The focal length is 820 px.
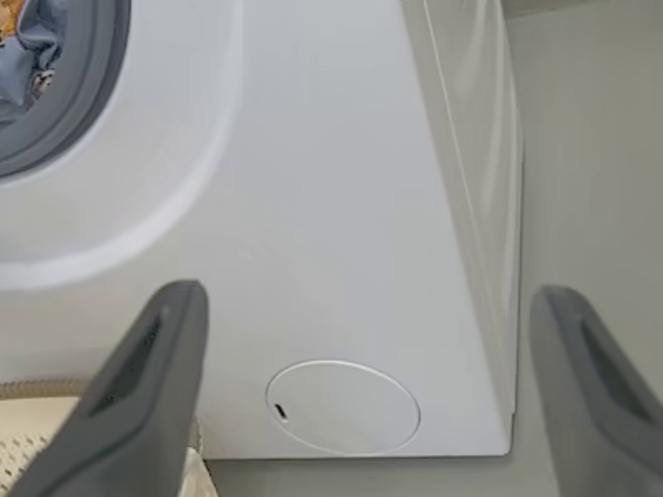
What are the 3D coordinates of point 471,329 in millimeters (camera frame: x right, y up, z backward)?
(86, -48, -505)

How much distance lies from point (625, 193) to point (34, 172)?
1.736 ft

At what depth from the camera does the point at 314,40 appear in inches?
15.32

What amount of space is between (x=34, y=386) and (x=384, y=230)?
284mm

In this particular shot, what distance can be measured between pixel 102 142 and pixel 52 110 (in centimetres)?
3.3

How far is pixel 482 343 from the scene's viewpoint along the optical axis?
515mm

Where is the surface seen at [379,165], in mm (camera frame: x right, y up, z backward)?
(26, 45, -433)

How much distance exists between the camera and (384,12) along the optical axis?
37.4cm

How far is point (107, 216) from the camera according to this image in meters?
0.51

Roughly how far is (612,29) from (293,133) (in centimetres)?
68.9

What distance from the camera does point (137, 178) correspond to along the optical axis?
1.582ft

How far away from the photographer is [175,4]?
0.40m

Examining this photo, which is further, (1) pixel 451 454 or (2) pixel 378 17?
(1) pixel 451 454

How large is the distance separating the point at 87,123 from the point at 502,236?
0.33m

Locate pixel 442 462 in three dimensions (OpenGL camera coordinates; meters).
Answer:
(0.082, -0.156, -0.617)

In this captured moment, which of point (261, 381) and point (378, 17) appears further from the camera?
point (261, 381)

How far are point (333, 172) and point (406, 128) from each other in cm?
5.0

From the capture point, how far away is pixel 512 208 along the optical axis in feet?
2.29

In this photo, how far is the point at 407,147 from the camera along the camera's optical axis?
1.383 ft

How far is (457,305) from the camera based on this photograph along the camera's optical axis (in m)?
0.49
